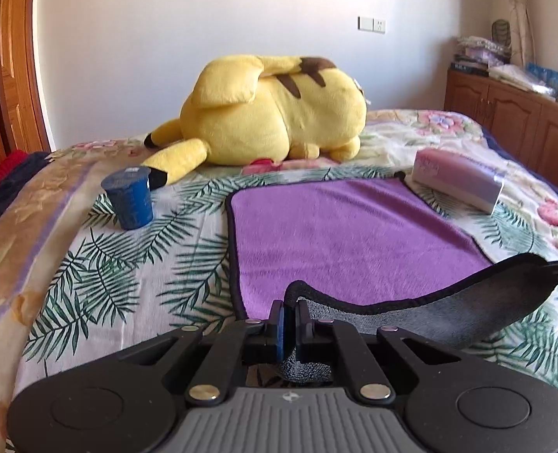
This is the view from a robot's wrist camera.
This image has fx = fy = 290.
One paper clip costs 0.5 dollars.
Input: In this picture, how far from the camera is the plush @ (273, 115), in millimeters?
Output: 516
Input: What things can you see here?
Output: There is a yellow plush toy, a small blue container, a purple cloth with a dark border, a grey cloth, a pink box-like object, a leaf-patterned bedspread, wooden cabinets and a black gripper.
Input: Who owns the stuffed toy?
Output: Can't tell from the photo.
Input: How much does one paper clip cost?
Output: One paper clip costs 0.5 dollars.
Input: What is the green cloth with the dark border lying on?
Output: The flat cloth with the dark border is purple, not green, and it lies on a leaf-patterned bedspread.
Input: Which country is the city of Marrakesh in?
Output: Morocco
